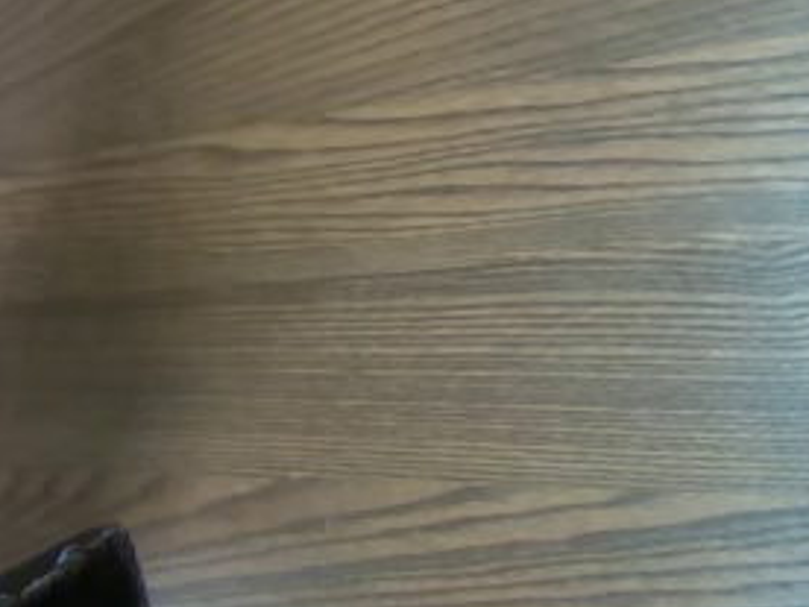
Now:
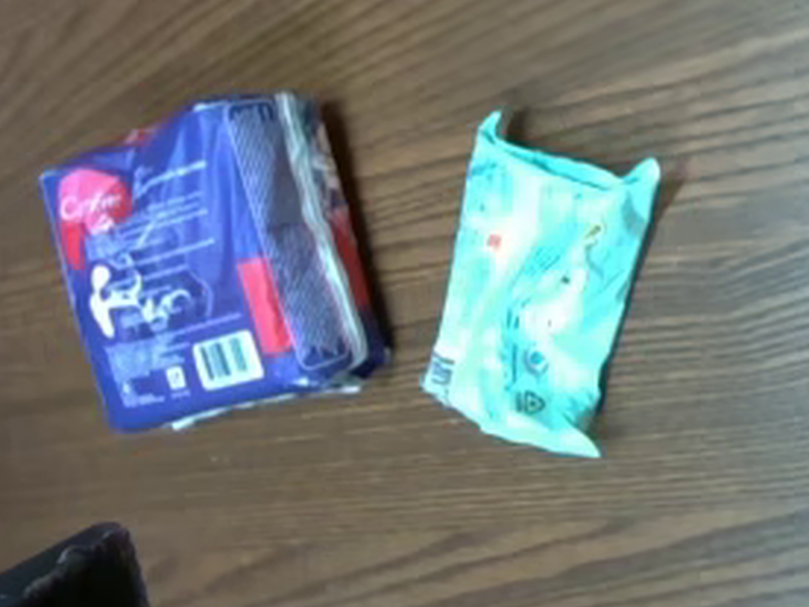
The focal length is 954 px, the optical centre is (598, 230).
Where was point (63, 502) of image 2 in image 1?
[56, 409]
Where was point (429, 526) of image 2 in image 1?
[439, 475]
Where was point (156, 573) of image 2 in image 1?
[146, 491]
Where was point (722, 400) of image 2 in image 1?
[761, 383]
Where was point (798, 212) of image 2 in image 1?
out of view
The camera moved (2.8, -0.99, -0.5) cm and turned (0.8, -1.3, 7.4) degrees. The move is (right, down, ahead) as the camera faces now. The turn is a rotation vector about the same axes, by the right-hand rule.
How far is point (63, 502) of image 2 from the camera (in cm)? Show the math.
In image 1: (56, 409)
Lens distortion: small
Corrected for the turn = (56, 409) rotated by (-0.8, 1.3, -7.4) degrees = (111, 487)
Disparity in x = 111 - 63 = 48 px
Pixels from centre = 111 - 598 = -487 px
Depth = (focal length · move right - pixels from centre · move ahead) / disparity = (954 · 2.8 - (-487) · (-0.5)) / 48 = (2671.2 - 243.5) / 48 = 2427.7 / 48 = 50.6 cm
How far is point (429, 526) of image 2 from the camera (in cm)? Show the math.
In image 1: (439, 475)
Lens distortion: small
Corrected for the turn = (439, 475) rotated by (-0.8, 1.3, -7.4) degrees = (494, 506)
Disparity in x = 494 - 429 = 65 px
Pixels from centre = 494 - 598 = -104 px
Depth = (focal length · move right - pixels from centre · move ahead) / disparity = (954 · 2.8 - (-104) · (-0.5)) / 65 = (2671.2 - 52) / 65 = 2619.2 / 65 = 40.3 cm
